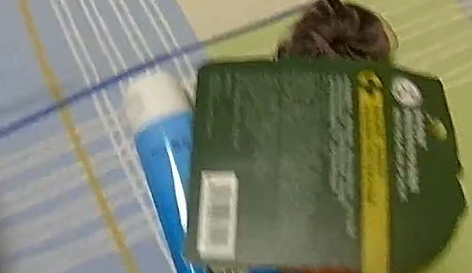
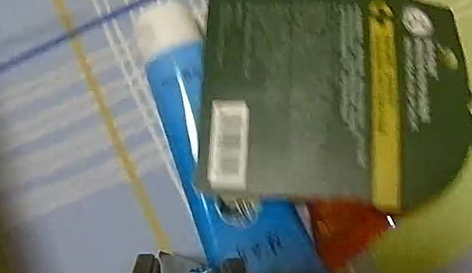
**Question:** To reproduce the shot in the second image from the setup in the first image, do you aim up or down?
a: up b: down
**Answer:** b: down

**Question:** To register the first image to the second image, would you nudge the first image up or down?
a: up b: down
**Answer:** a: up

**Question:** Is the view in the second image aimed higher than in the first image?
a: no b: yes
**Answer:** a: no

